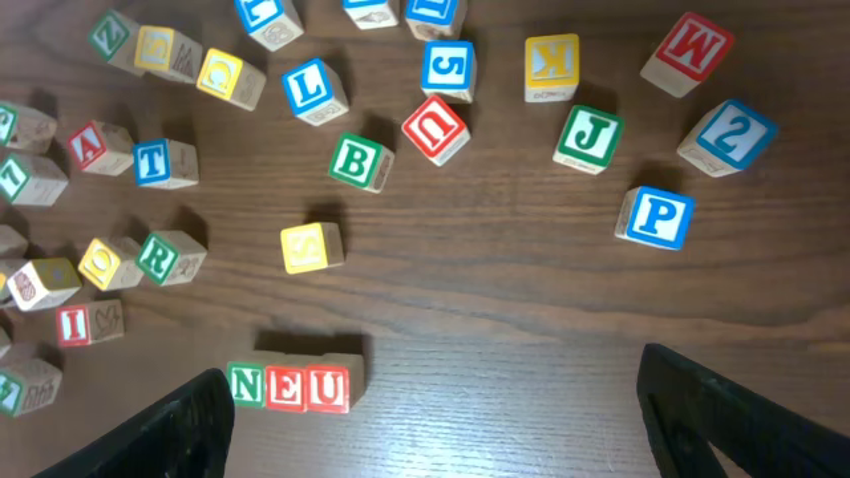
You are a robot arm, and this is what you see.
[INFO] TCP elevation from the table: 200 mm.
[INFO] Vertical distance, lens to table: 292 mm.
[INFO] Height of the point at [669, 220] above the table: 30 mm.
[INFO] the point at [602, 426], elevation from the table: 0 mm.
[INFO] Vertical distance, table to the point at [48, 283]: 26 mm.
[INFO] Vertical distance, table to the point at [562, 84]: 30 mm.
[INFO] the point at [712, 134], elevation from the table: 30 mm.
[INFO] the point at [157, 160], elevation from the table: 30 mm.
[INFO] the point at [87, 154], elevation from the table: 30 mm.
